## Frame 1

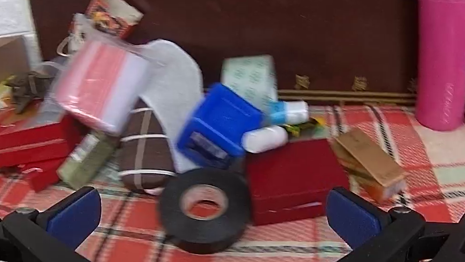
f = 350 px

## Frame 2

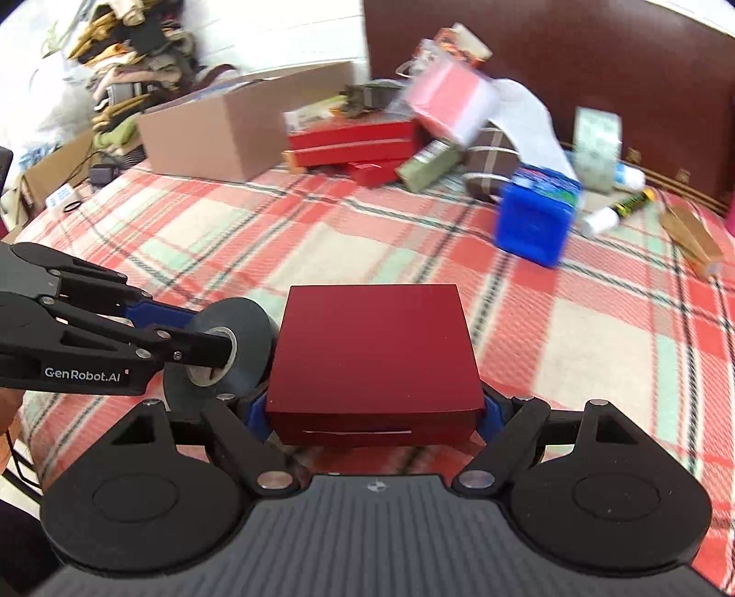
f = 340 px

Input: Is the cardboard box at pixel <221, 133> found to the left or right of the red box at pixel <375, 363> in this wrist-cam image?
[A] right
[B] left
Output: B
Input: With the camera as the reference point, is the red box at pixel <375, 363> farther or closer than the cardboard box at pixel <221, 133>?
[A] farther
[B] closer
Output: B
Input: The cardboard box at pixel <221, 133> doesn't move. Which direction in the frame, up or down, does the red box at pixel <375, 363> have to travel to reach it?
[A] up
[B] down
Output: A
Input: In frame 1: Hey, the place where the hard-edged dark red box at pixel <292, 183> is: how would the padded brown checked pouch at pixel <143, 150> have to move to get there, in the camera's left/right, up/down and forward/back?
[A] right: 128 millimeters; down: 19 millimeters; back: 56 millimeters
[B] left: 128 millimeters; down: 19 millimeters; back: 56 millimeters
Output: A
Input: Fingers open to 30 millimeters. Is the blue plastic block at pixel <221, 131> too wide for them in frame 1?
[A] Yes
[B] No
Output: A
